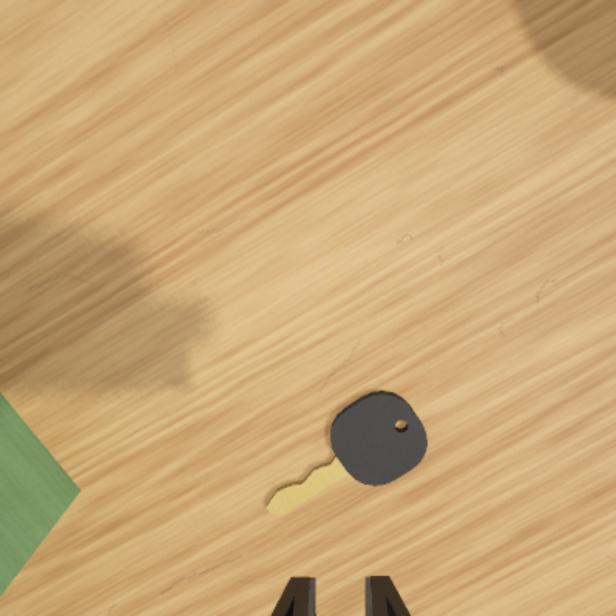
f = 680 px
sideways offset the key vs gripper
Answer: From here, 8 mm to the right.
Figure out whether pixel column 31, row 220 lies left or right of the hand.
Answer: Left, as far as I can tell.
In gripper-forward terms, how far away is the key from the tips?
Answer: Close to 92 mm.
